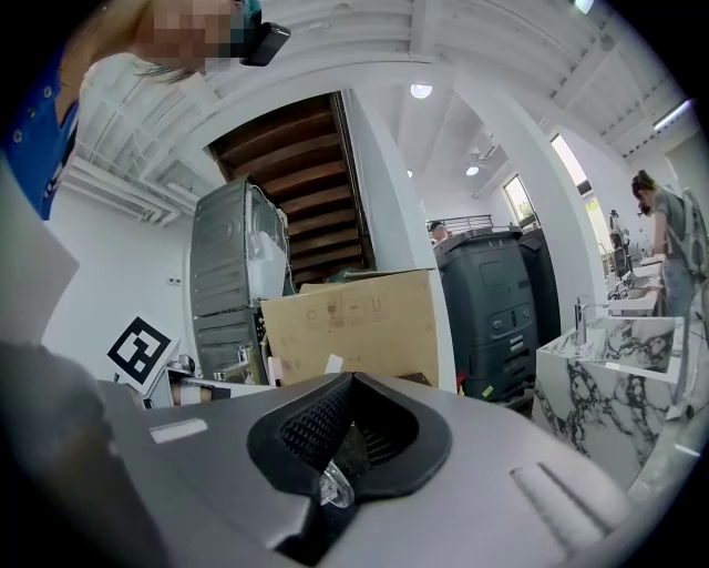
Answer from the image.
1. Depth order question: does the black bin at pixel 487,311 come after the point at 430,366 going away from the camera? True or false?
true
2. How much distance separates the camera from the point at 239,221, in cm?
It's 82.3 cm away.
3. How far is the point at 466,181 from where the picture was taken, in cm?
The camera is 227.7 cm from the point at 466,181.
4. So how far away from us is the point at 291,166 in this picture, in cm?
About 145.0 cm.
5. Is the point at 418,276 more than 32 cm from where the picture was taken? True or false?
true
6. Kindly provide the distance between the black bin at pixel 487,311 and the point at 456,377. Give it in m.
The distance is about 0.402 m.
